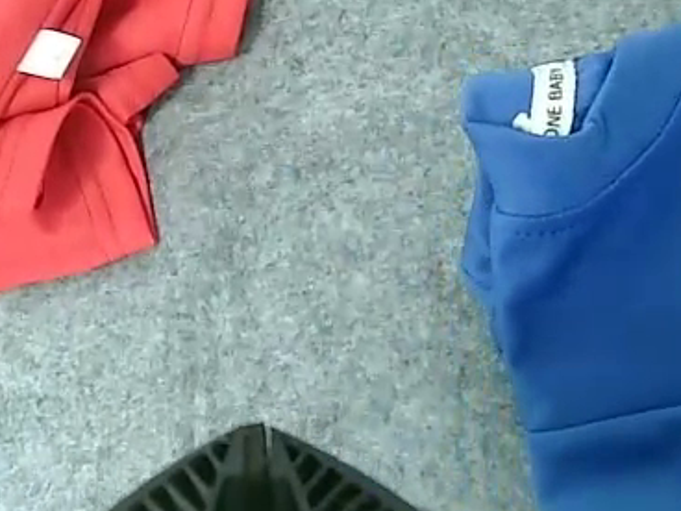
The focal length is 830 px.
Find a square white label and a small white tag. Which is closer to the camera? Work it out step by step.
Square white label: at (47, 52), depth: about 24.6 cm
Small white tag: at (552, 95), depth: about 19.7 cm
Depths: 19.7 < 24.6
Closer: small white tag
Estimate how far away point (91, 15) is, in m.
0.254
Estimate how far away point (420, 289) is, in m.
0.240
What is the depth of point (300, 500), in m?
0.113
